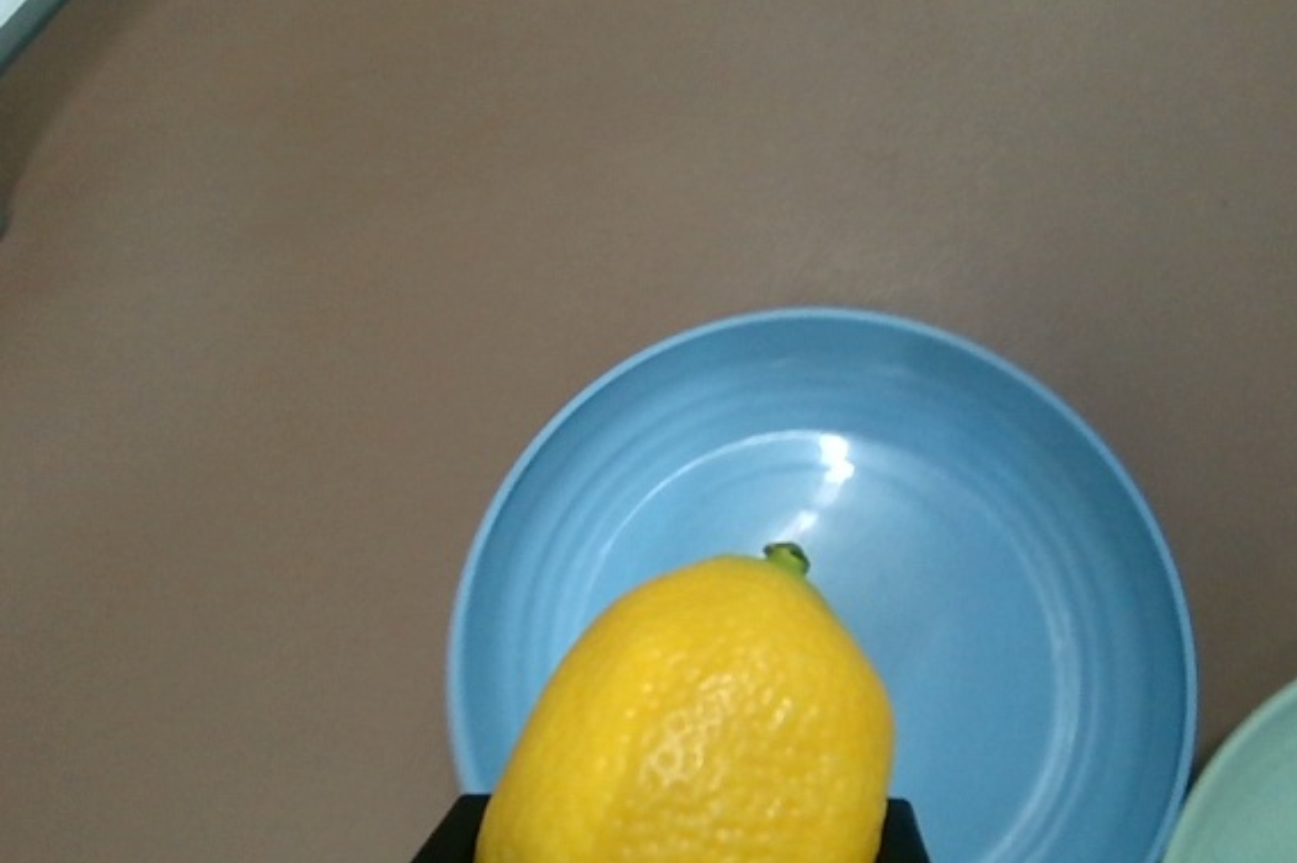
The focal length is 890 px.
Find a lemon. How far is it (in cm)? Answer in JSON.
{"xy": [686, 813], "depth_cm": 11.4}
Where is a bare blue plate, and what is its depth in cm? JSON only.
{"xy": [1003, 633], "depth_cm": 25.5}
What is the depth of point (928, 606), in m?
0.257
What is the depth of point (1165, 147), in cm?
30.6
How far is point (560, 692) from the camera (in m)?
0.131
